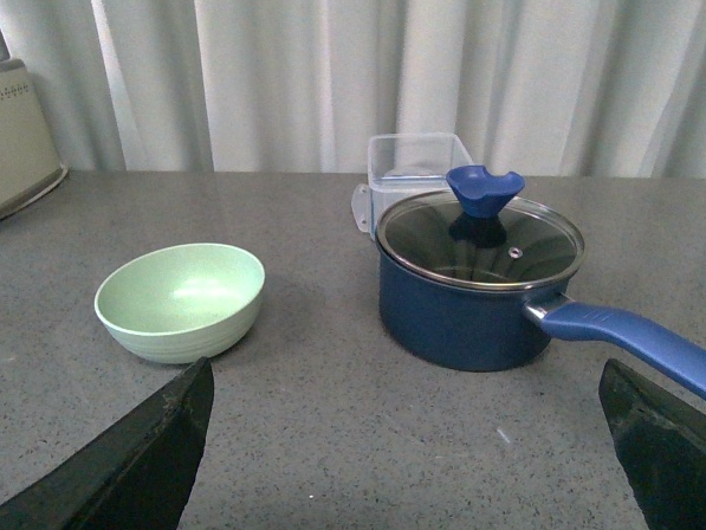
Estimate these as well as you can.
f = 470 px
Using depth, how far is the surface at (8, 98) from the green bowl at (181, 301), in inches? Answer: I'd say 16.8 inches.
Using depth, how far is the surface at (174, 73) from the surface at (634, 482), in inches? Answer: I'd say 30.7 inches.
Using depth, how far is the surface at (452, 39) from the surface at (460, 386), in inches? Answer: I'd say 19.9 inches.
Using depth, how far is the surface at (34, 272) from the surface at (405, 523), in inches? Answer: I'd say 18.4 inches.
